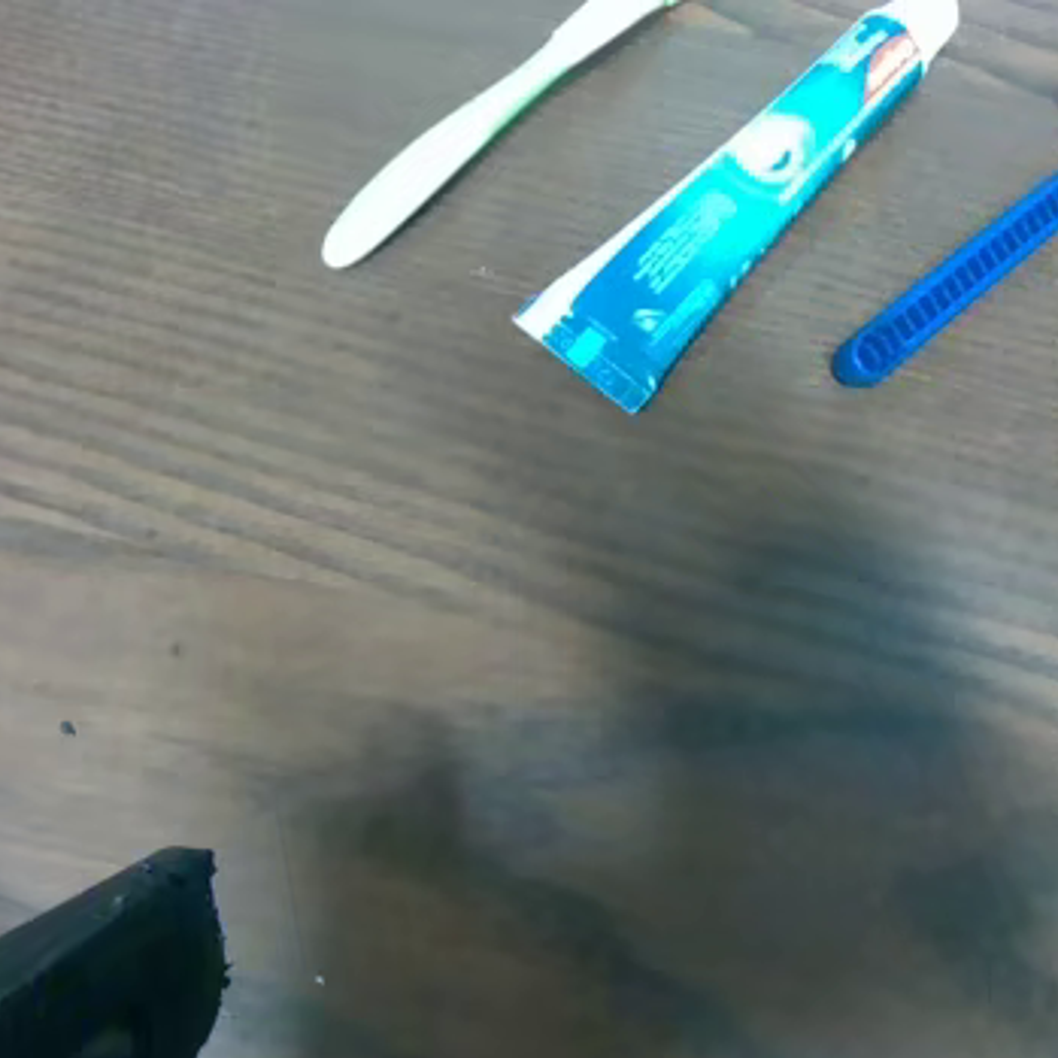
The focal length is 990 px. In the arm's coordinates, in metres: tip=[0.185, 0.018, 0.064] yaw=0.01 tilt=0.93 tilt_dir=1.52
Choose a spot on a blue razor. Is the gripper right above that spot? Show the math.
Blue razor: pixel (1020, 231)
Spot straight below the gripper: (622, 957)
Error right in the picture ≈ 0.088 m
Error up in the picture ≈ 0.156 m
Picture right, in the arm's axes = (cos(yaw), sin(yaw)) = (cos(0.01), sin(0.01)) = (1.000, 0.010)
Picture up, in the arm's axes = (-sin(yaw), cos(yaw)) = (-0.010, 1.000)
Move = error right * picture right + error up * picture up = 0.088 * (1.000, 0.010) + 0.156 * (-0.010, 1.000) = (0.086, 0.157) m
New position = tip + move = (0.185, 0.018) + (0.086, 0.157) = (0.271, 0.175) m
Length of the move = sqrt(0.086^2 + 0.157^2) = 0.179 m
Lined up (within 0.02 m)? 0.179 >= 0.02, so no
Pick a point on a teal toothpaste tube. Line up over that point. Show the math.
Teal toothpaste tube: pixel (741, 207)
Spot straight below the gripper: (622, 957)
Error right in the picture ≈ 0.021 m
Error up in the picture ≈ 0.152 m
Picture right, in the arm's axes = (cos(yaw), sin(yaw)) = (cos(0.01), sin(0.01)) = (1.000, 0.010)
Picture up, in the arm's axes = (-sin(yaw), cos(yaw)) = (-0.010, 1.000)
Move = error right * picture right + error up * picture up = 0.021 * (1.000, 0.010) + 0.152 * (-0.010, 1.000) = (0.019, 0.152) m
New position = tip + move = (0.185, 0.018) + (0.019, 0.152) = (0.204, 0.170) m
Length of the move = sqrt(0.019^2 + 0.152^2) = 0.153 m
Already lined up (within 0.02 m)? 0.153 >= 0.02, so no
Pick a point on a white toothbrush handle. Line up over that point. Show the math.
White toothbrush handle: pixel (486, 128)
Spot straight below the gripper: (622, 957)
Error right in the picture ≈ -0.037 m
Error up in the picture ≈ 0.178 m
Picture right, in the arm's axes = (cos(yaw), sin(yaw)) = (cos(0.01), sin(0.01)) = (1.000, 0.010)
Picture up, in the arm's axes = (-sin(yaw), cos(yaw)) = (-0.010, 1.000)
Move = error right * picture right + error up * picture up = -0.037 * (1.000, 0.010) + 0.178 * (-0.010, 1.000) = (-0.039, 0.178) m
New position = tip + move = (0.185, 0.018) + (-0.039, 0.178) = (0.146, 0.196) m
Length of the move = sqrt((-0.039)^2 + 0.178^2) = 0.182 m
Already lined up (within 0.02 m)? 0.182 >= 0.02, so no
